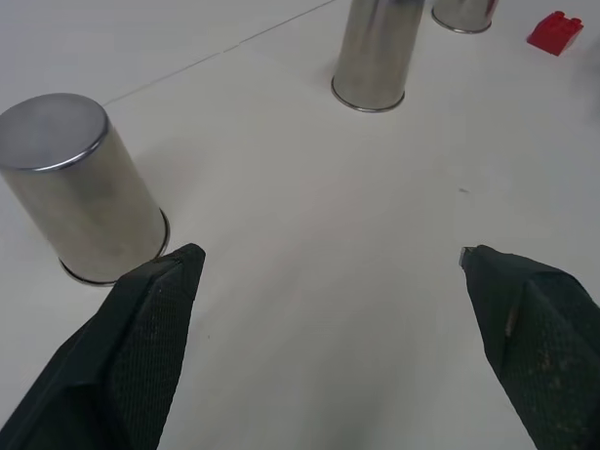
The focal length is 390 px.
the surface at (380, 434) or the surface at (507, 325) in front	surface at (507, 325)
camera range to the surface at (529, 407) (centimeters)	7.1
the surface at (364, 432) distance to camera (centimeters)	15.8
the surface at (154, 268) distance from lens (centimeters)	8.1
